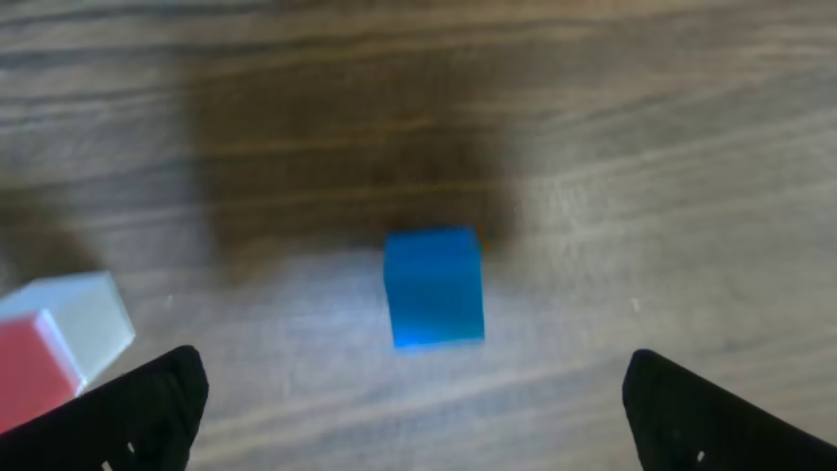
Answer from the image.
Suppose the image were accidentally flipped horizontally. Would the white-and-red block at (54, 347) then show up to the left or right of the blue cube at (434, 288)?

right

Held up as a printed transparency and seen from its reverse side, which side of the blue cube at (434, 288) would the white-and-red block at (54, 347) be on, left or right?

right

